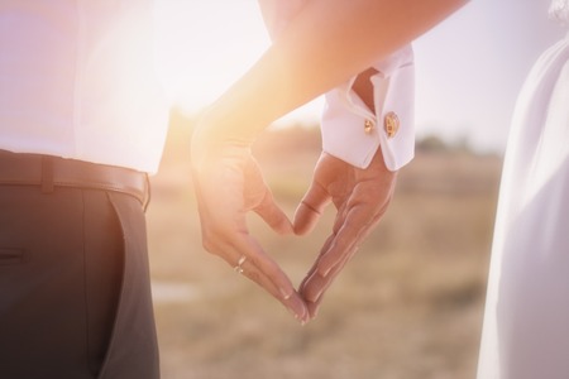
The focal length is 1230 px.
Estimate the camera's range to the trouser belt loop at [47, 174].
About 1.46 m

